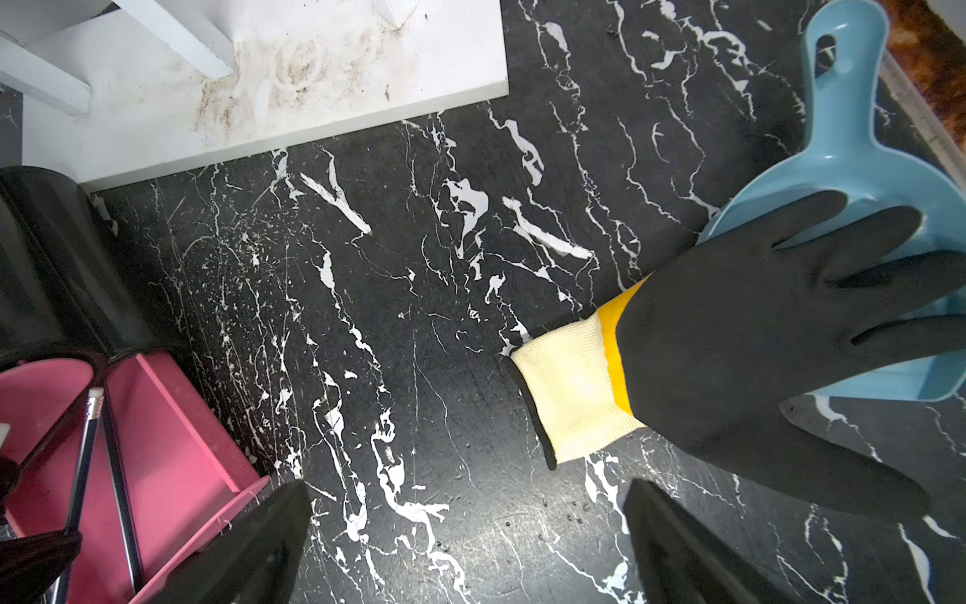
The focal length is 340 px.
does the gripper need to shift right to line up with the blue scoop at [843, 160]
Yes.
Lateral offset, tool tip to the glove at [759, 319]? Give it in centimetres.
Right: 16.1 centimetres.
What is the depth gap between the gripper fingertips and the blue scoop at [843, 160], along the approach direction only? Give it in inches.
5.7 inches.
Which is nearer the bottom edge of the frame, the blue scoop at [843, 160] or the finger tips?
The finger tips.
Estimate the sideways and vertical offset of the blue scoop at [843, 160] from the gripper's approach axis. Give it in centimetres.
Right: 21.0 centimetres / up: 7.1 centimetres.
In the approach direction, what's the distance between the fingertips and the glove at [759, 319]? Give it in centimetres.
10.4 centimetres.
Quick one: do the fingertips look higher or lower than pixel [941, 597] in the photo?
Higher.
